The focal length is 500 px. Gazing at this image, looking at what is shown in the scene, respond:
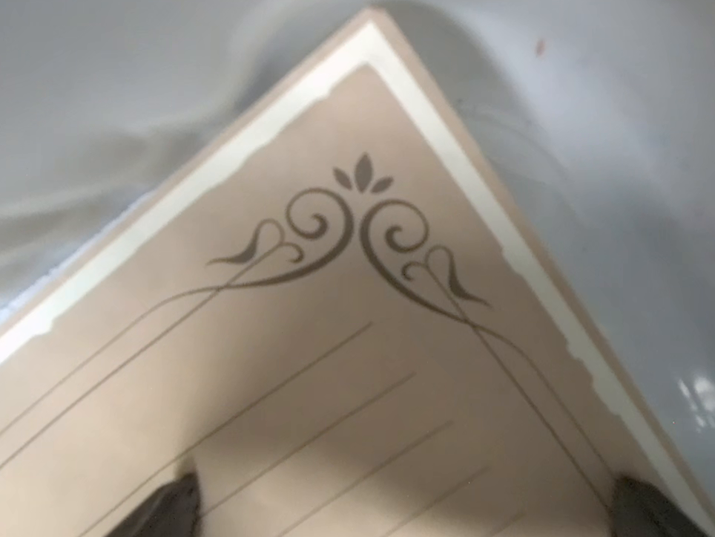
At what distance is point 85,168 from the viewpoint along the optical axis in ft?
0.28

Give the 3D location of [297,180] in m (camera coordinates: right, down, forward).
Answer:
(-0.009, -0.014, 0.082)

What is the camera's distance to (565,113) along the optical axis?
2.95 inches

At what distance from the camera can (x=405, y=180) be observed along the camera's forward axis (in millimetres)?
80

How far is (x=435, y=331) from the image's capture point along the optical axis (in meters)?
0.09

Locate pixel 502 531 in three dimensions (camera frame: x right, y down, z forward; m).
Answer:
(0.028, 0.046, 0.095)

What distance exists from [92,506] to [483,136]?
0.308ft

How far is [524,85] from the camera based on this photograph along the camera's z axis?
0.07 metres

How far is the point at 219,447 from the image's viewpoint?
96mm

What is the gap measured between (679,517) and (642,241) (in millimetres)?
43

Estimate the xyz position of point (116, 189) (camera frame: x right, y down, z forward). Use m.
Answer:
(-0.039, -0.013, 0.087)

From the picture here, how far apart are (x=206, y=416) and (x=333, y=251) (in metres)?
0.04

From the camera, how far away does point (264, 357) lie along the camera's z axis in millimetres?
91

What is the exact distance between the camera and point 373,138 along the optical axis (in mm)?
79

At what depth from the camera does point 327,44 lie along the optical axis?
3.00 inches

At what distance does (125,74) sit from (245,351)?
46 millimetres

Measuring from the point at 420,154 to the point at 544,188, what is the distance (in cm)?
2.1

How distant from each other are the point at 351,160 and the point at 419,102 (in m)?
0.01
